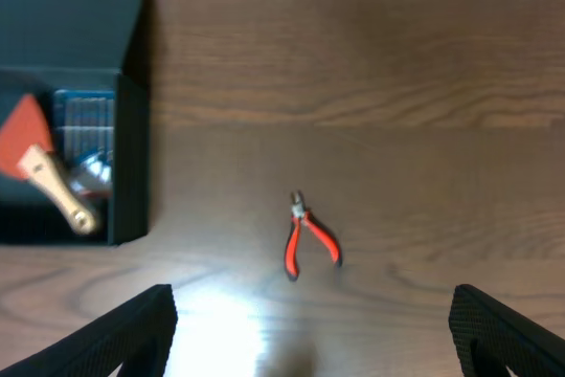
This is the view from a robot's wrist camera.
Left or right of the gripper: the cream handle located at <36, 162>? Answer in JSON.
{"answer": "left"}
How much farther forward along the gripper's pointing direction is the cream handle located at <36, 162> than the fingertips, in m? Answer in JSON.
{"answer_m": 0.289}
